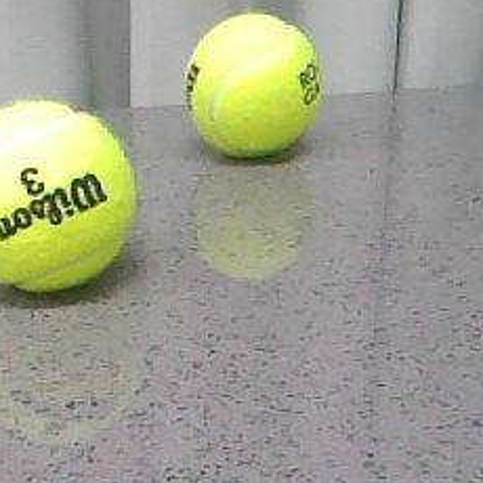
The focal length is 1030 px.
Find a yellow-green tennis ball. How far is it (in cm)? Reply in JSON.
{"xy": [40, 190], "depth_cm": 36.3}
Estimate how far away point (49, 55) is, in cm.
64.1
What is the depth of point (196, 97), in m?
0.53
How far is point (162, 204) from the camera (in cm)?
48.8
